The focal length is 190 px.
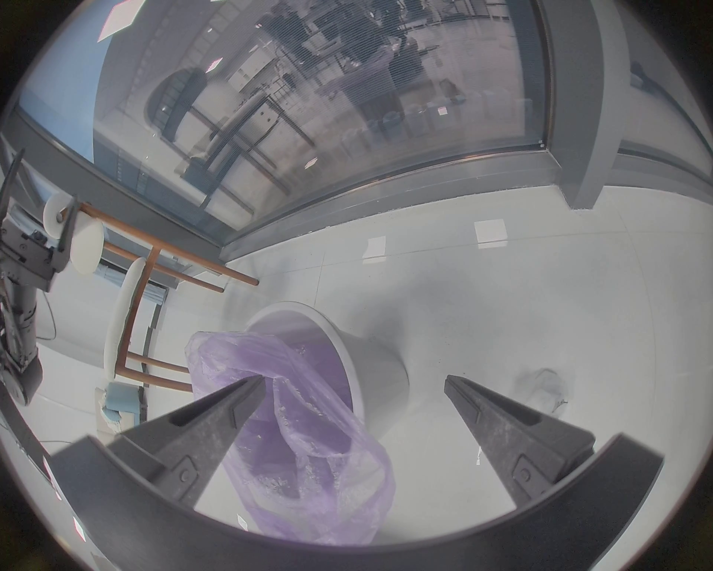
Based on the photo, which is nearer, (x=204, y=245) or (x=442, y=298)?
(x=442, y=298)

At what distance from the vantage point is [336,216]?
55.6 centimetres

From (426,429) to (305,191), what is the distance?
74.9 centimetres

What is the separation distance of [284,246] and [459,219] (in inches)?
23.22

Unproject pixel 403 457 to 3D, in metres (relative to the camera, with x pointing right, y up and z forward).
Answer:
(0.088, -0.317, 0.278)

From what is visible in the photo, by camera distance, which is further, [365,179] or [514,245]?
[365,179]

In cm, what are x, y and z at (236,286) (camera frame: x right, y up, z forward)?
(-54.9, 0.5, 79.3)

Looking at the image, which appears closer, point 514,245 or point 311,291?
point 514,245

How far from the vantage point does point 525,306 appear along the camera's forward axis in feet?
0.89

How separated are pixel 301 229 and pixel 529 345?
692 mm

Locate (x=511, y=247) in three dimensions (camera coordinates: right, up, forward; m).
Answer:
(0.312, 0.080, 0.316)

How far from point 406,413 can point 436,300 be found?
0.737ft

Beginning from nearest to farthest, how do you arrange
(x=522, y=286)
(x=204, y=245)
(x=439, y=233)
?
(x=522, y=286) < (x=439, y=233) < (x=204, y=245)

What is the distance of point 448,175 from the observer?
1.276 ft

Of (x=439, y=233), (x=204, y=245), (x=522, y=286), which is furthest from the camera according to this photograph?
(x=204, y=245)

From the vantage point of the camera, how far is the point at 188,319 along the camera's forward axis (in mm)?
1065

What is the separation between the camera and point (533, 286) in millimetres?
274

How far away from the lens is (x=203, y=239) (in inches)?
33.33

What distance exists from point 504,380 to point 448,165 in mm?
476

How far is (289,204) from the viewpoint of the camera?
0.68 metres

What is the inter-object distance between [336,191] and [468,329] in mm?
530

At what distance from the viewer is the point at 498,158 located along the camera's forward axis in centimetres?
32.7

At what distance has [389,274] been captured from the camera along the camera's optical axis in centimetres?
43.4
